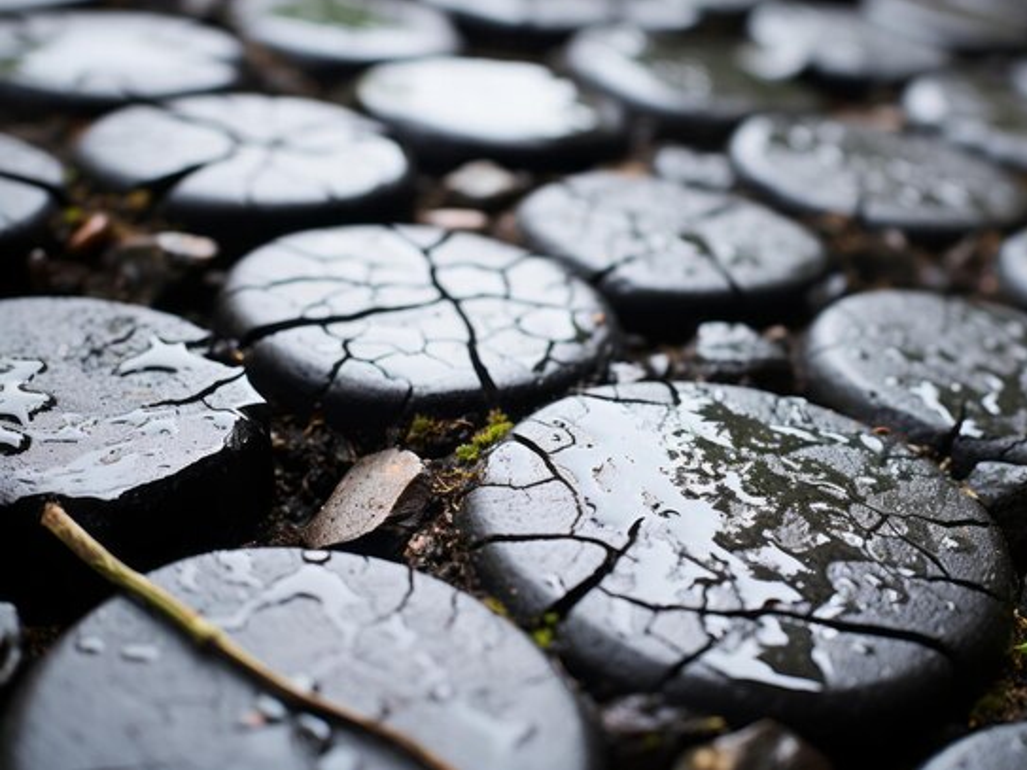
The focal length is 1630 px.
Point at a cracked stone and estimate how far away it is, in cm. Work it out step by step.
Pixel: (742, 557)
Endpoints: (477, 489), (1007, 625)
Span in the image = √((1007 - 477)² + (625 - 489)²) = 547 px
Real span ≈ 15.0 cm
Depth = focal length × real span / span in the image = 1630 × 15.0 / 547 = 44.7 cm
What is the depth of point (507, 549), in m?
0.440
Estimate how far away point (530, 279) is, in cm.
57.5
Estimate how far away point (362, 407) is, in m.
0.500
